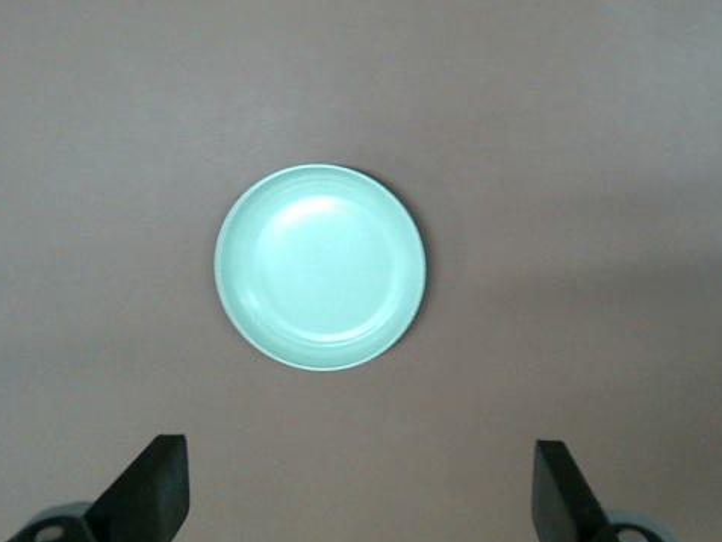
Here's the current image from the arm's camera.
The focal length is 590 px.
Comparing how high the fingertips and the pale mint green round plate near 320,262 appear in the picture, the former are lower.
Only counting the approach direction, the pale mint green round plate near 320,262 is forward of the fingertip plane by 41 cm.
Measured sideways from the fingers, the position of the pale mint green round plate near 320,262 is 7 cm to the left.
